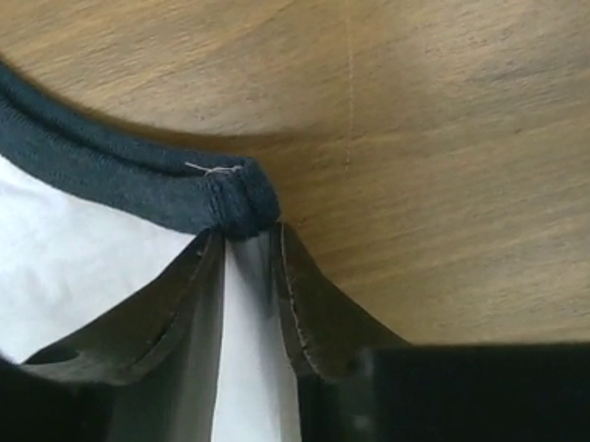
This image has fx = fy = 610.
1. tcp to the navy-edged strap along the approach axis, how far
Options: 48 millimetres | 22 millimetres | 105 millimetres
22 millimetres
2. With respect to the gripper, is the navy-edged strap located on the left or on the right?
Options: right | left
left
